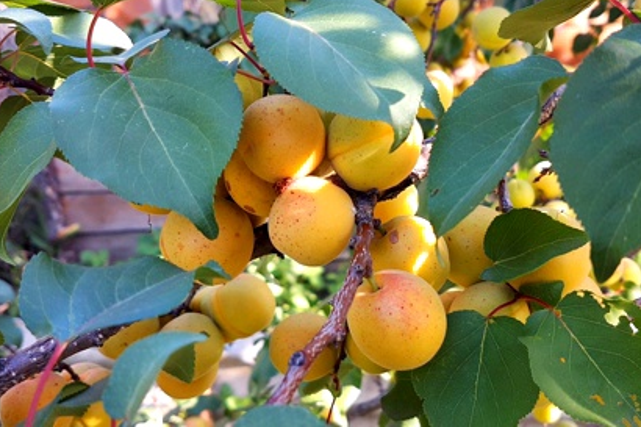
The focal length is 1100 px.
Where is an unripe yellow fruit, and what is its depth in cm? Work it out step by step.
Pixel: (397, 319)
Edge pixels: (368, 282), (427, 362)
Size in pixels = √((427 - 368)² + (362 - 282)²) = 99 px
Actual size ≈ 4.1 cm
Depth = focal length · actual size / size in pixels = 1100 · 4.1 / 99 = 45.6 cm
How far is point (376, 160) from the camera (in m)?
0.469
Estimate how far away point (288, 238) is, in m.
0.464
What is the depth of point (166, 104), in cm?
43.2
